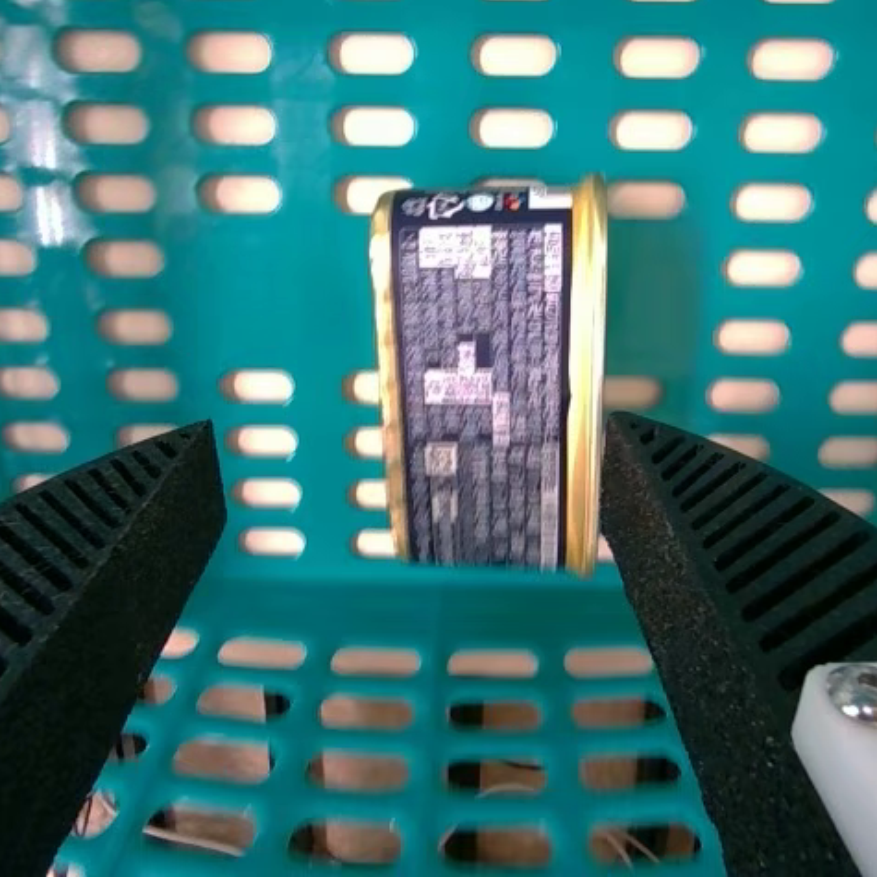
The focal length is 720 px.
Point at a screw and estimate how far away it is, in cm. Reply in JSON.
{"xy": [872, 696], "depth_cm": 6.5}
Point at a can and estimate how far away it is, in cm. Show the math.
Location: (490, 276)
Edges: (482, 564), (489, 187)
Apparent span = √((489 - 482)² + (564 - 187)²) = 377 px
Real span ≈ 8.8 cm
Depth = focal length × real span / apparent span = 720 × 8.8 / 377 = 16.8 cm
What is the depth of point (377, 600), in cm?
23.1
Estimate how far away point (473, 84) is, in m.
0.191
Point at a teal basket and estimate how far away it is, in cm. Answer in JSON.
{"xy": [120, 222], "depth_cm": 20.5}
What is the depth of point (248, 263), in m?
0.209
